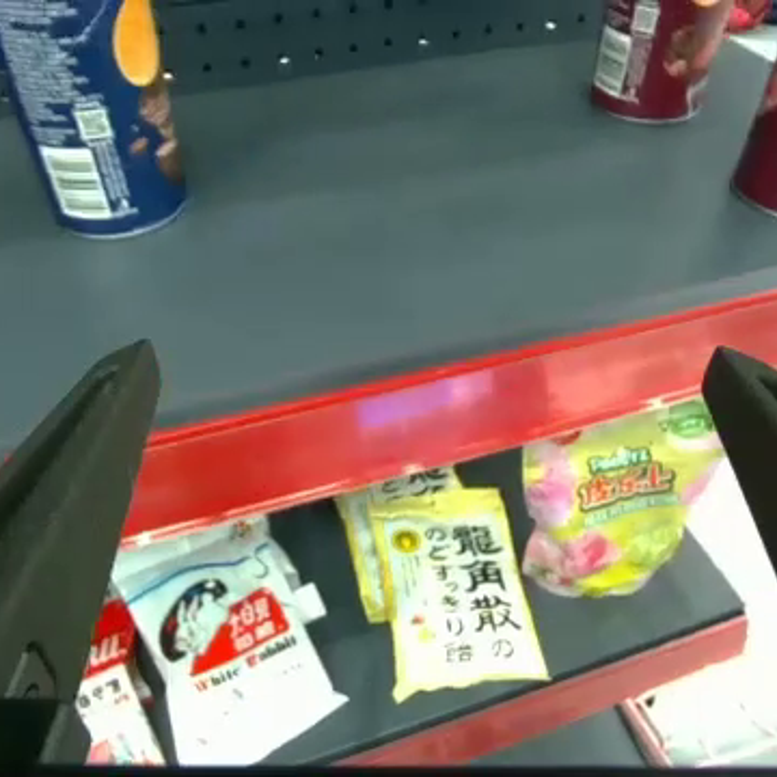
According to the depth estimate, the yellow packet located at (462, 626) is 61.1 centimeters from the camera.
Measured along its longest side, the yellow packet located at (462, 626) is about 18.3 centimeters.
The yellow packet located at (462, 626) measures 11.8 centimeters across.
